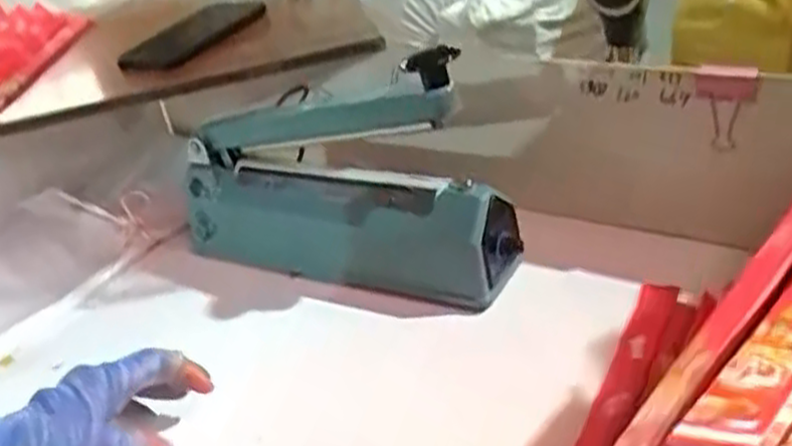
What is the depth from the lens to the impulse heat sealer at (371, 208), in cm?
67.2
